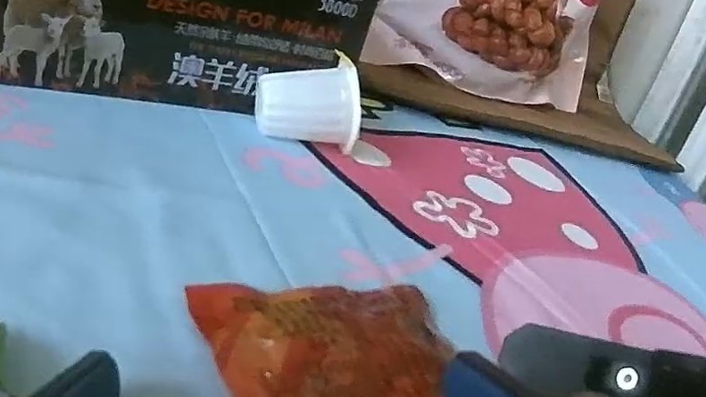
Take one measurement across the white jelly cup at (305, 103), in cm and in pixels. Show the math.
True size ≈ 4.9 cm
Edge pixels: (255, 103), (360, 103)
Size in pixels = 360 - 255 = 105 px
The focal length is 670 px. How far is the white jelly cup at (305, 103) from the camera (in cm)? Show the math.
Distance from the camera = focal length · true size / size in pixels = 670 · 4.9 / 105 = 31.3 cm
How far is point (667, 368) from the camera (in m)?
0.15
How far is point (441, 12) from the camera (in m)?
0.47
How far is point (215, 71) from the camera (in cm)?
31.9
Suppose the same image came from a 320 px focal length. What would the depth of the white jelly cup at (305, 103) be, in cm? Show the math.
Distance from the camera = focal length · true size / size in pixels = 320 · 4.9 / 105 = 14.9 cm
